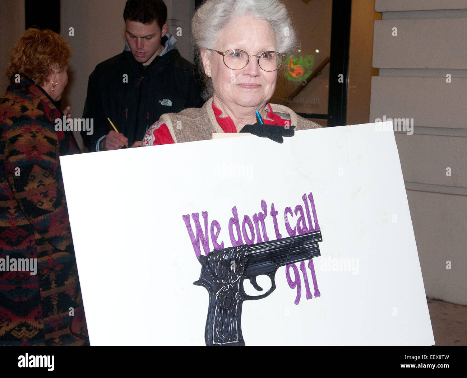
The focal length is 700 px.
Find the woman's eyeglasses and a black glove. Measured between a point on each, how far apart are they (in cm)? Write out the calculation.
Woman's eyeglasses: pixel (244, 60), depth ≈ 130.6 cm
Black glove: pixel (269, 131), depth ≈ 119.8 cm
Offset across the image ≈ 14.8 cm
Depth offset = 130.6 - 119.8 = 10.8 cm
Straight-line distance = √(offset across the image² + depth offset²) = √(14.8² + 10.8²) = 18.3 cm
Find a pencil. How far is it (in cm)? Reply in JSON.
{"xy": [115, 129], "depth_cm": 185.4}
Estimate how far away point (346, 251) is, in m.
1.222
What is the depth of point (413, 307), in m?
1.242
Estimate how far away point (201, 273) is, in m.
1.124
